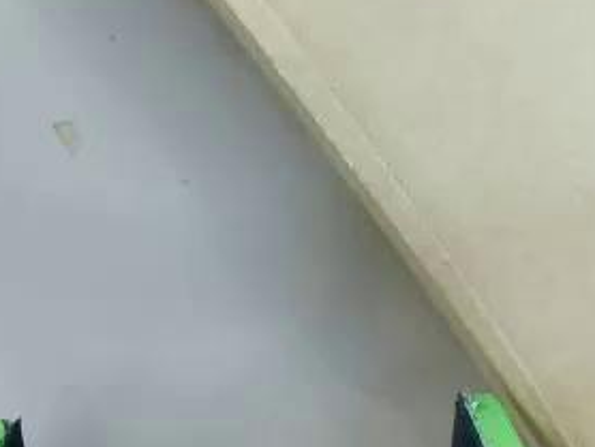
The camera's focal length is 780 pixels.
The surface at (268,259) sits 24.4 cm from the camera.
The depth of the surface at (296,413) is 24.0 cm.
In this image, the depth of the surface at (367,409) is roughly 23.9 cm.
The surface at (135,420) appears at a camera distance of 24.1 cm.
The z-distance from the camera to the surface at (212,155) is 24.8 cm.
